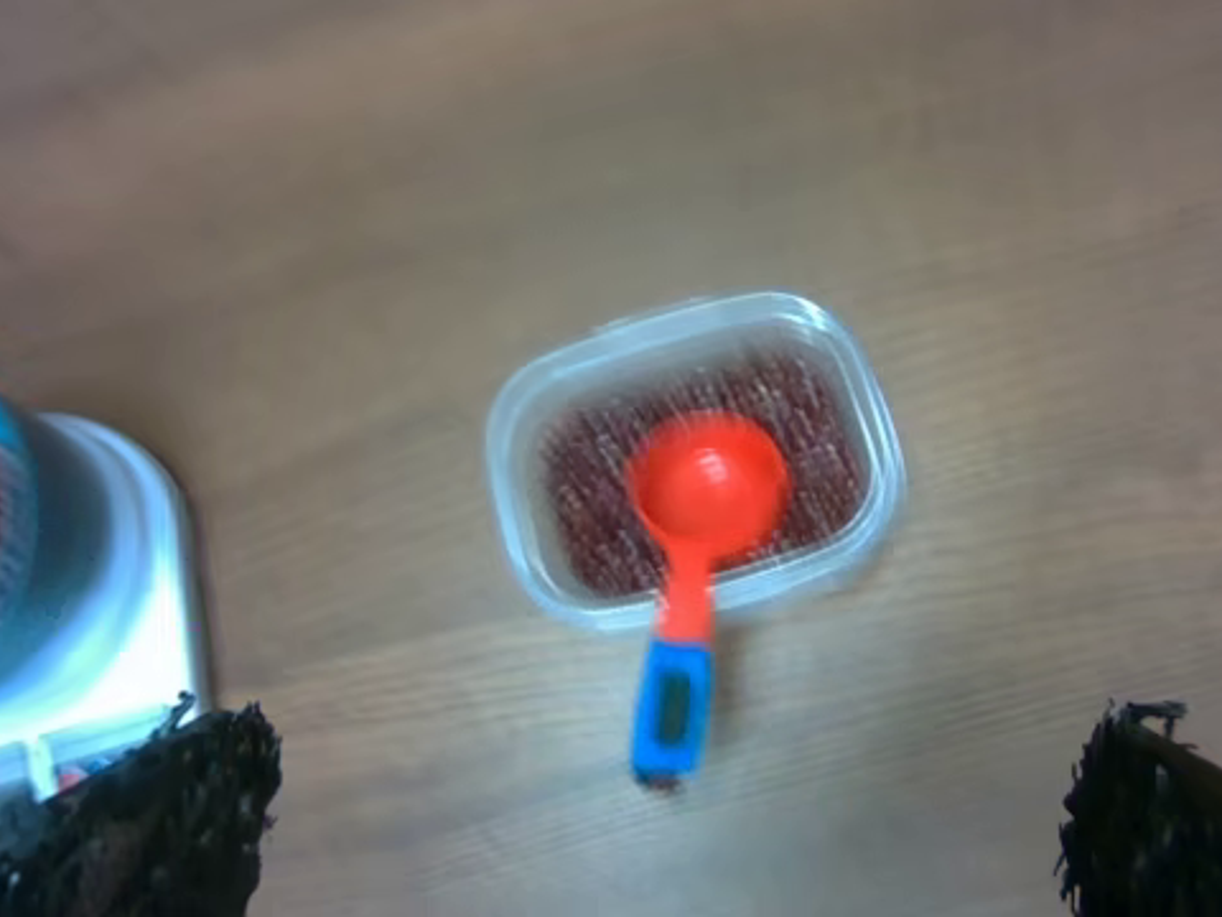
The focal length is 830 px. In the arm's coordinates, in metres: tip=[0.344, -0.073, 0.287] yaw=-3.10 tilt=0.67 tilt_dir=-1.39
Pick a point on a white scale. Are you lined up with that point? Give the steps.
White scale: pixel (75, 709)
Going straight down, the gripper lands at: (752, 677)
Offset right in the picture ≈ -0.321 m
Offset up in the picture ≈ -0.019 m
Picture right, in the arm's axes = (cos(yaw), sin(yaw)) = (cos(-3.10), sin(-3.10)) = (-0.999, -0.042)
Picture up, in the arm's axes = (-sin(yaw), cos(yaw)) = (0.042, -0.999)
Move = offset right · picture right + offset up · picture up = -0.321 · (-0.999, -0.042) + (-0.019) · (0.042, -0.999) = (0.320, 0.032) m
Goal = tip + move = (0.344, -0.073) + (0.320, 0.032) = (0.664, -0.041) m
Length of the move = √(0.320² + 0.032²) = 0.322 m
Lined up (within 0.02 m)? 0.322 ≥ 0.02, so no
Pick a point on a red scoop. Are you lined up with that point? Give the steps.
Red scoop: pixel (709, 482)
Going straight down, the gripper lands at: (752, 677)
Offset right in the picture ≈ -0.017 m
Offset up in the picture ≈ 0.082 m
Picture right, in the arm's axes = (cos(yaw), sin(yaw)) = (cos(-3.10), sin(-3.10)) = (-0.999, -0.042)
Picture up, in the arm's axes = (-sin(yaw), cos(yaw)) = (0.042, -0.999)
Move = offset right · picture right + offset up · picture up = -0.017 · (-0.999, -0.042) + 0.082 · (0.042, -0.999) = (0.020, -0.081) m
Goal = tip + move = (0.344, -0.073) + (0.020, -0.081) = (0.364, -0.154) m
Length of the move = √(0.020² + (-0.081)²) = 0.083 m
Lined up (within 0.02 m)? 0.083 ≥ 0.02, so no
